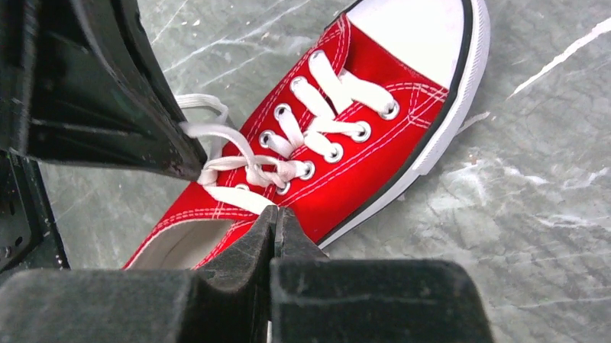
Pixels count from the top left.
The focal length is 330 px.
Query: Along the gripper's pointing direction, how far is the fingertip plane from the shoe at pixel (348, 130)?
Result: Around 3.3 cm forward.
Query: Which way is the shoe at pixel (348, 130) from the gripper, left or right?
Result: Easy: right.
